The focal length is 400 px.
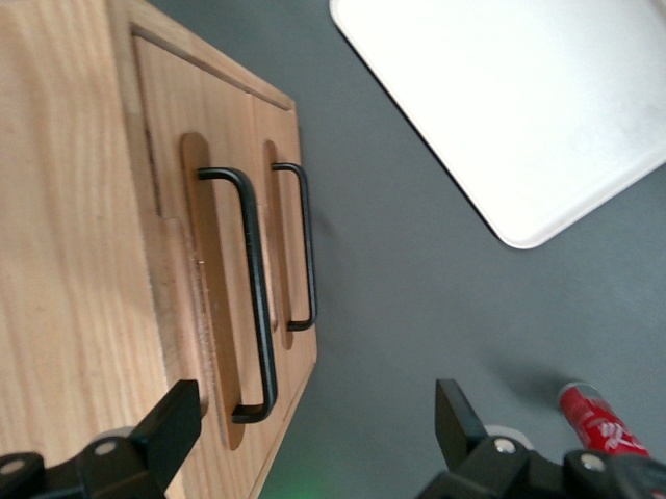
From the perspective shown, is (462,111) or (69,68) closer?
(69,68)

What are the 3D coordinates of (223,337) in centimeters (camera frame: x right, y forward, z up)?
(-7.4, 25.9, -5.7)

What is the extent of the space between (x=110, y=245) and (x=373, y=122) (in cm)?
36.3

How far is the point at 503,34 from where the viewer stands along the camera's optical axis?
443mm

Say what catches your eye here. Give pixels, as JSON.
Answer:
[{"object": "thin black wire handle", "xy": [260, 300]}]

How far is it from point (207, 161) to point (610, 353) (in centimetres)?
52.6

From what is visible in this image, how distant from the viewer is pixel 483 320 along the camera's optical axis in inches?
20.32

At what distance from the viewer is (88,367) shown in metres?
0.211

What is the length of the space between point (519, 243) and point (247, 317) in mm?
348

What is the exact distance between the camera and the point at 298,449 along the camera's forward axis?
1.973ft

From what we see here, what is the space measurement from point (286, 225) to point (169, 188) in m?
0.211

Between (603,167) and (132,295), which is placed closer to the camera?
(132,295)

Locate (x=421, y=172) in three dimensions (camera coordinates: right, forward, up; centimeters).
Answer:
(10.2, 48.9, 9.5)

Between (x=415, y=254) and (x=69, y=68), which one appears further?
(x=415, y=254)

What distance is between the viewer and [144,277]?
7.66 inches

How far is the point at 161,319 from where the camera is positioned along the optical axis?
20.2 cm

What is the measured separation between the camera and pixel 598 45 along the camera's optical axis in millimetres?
431

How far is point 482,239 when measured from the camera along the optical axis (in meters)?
0.495
